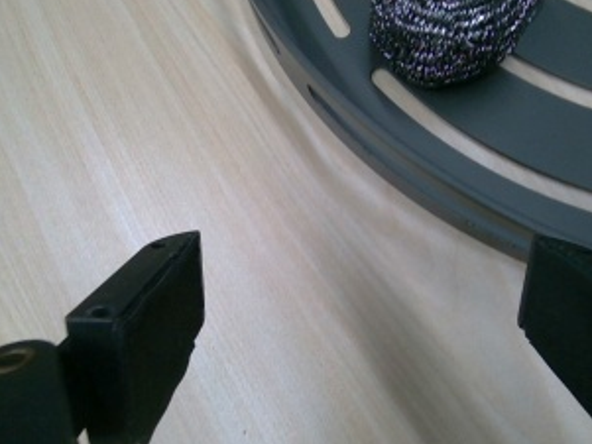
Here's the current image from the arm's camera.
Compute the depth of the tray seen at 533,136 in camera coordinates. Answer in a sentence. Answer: The tray seen at 533,136 appears at a camera distance of 162 mm.
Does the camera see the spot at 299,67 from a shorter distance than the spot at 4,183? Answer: Yes
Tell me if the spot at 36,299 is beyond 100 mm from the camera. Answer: Yes
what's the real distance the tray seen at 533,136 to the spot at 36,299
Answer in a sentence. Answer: The real-world distance between the tray seen at 533,136 and the spot at 36,299 is approximately 216 mm.
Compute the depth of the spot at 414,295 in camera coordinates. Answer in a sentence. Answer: The picture puts the spot at 414,295 at a depth of 160 mm.
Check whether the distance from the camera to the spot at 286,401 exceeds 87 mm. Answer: Yes
